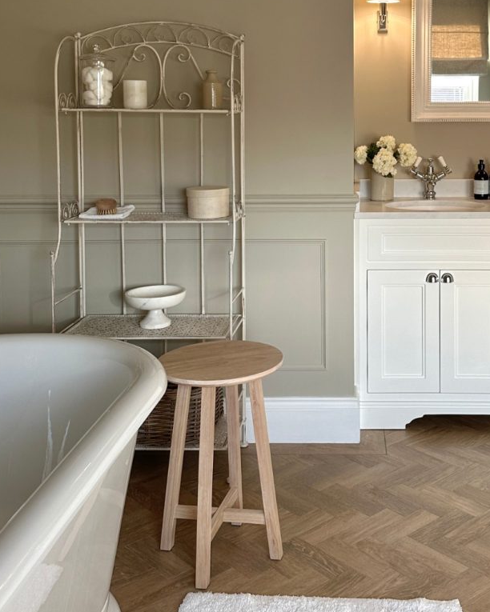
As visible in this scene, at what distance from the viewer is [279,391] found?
12.2 feet

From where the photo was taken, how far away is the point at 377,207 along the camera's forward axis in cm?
389

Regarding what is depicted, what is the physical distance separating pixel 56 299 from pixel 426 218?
4.97 feet

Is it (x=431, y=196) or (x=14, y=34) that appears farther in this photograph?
(x=431, y=196)

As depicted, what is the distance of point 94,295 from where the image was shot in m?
3.64

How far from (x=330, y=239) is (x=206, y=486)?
1341 millimetres

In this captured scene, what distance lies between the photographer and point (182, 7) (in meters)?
3.43

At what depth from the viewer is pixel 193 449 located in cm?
335

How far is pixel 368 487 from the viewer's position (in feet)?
10.6

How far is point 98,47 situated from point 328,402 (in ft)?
5.41

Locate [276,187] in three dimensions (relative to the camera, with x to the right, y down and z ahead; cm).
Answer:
(12, -46, 355)

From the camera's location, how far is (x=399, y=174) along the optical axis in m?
4.24

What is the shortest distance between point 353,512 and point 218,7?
1915 millimetres

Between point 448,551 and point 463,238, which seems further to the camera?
point 463,238

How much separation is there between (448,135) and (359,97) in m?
0.45

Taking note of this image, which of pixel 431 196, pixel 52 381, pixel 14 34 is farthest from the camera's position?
pixel 431 196

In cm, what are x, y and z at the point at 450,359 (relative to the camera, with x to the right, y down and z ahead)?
(85, 22, 374)

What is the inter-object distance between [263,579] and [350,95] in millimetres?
1835

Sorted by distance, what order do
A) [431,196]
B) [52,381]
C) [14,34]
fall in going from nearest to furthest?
[52,381]
[14,34]
[431,196]

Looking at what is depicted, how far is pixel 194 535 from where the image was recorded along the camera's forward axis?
2891 millimetres

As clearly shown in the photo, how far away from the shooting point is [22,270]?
11.9 feet

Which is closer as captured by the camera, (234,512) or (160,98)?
(234,512)

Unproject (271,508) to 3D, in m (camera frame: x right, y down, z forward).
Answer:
(0.08, 0.60, 2.70)
